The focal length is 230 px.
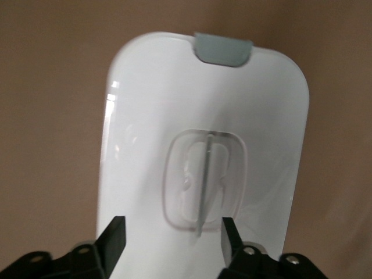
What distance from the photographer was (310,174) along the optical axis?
45.2cm

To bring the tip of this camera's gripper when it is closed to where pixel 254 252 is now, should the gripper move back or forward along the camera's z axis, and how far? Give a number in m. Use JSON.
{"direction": "back", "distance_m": 0.057}

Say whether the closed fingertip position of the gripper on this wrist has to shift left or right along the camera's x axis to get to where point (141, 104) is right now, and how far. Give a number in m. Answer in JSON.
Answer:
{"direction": "left", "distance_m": 0.046}

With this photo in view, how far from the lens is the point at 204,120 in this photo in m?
0.288

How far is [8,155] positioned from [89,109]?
151 millimetres

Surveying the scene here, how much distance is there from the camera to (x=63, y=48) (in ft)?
1.156

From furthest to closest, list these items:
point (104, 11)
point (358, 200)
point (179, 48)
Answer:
point (358, 200) → point (104, 11) → point (179, 48)

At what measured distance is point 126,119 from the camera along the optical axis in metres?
0.274

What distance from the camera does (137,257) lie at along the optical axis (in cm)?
30.5

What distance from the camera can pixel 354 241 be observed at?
491 millimetres

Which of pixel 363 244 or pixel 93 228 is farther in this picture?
pixel 363 244

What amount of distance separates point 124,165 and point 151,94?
0.094m

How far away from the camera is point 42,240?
0.390 meters

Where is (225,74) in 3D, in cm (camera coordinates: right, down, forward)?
(4.7, -8.3, 27.6)

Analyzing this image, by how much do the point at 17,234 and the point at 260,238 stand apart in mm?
402

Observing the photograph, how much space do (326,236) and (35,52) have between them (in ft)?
2.127

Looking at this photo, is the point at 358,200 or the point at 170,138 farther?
the point at 358,200

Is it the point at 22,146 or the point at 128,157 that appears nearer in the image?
the point at 128,157

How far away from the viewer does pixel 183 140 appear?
29.2cm

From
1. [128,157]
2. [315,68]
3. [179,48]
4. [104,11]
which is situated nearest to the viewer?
[179,48]

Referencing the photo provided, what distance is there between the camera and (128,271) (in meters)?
0.305

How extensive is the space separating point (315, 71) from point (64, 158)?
47.7cm

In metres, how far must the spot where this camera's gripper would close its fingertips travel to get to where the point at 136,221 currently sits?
0.152

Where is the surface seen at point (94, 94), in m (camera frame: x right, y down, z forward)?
(-0.154, -0.078, 0.369)

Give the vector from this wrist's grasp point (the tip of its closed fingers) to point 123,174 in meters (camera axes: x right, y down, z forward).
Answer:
(-0.072, -0.021, 0.120)

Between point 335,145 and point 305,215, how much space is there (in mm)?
156

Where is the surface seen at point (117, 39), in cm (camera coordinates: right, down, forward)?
(-11.4, -16.6, 36.1)
